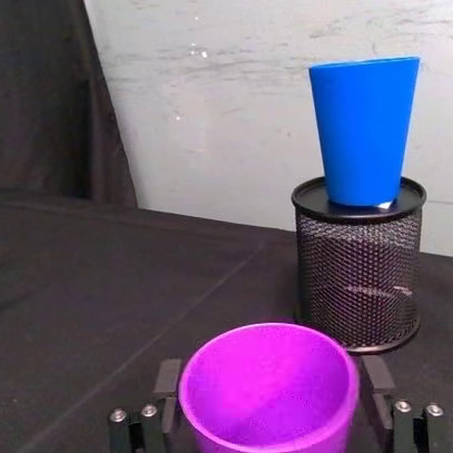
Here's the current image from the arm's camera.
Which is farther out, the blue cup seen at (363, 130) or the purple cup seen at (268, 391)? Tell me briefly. The blue cup.
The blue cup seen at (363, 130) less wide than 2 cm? no
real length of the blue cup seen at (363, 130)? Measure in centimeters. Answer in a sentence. My estimate is 8.4 cm.
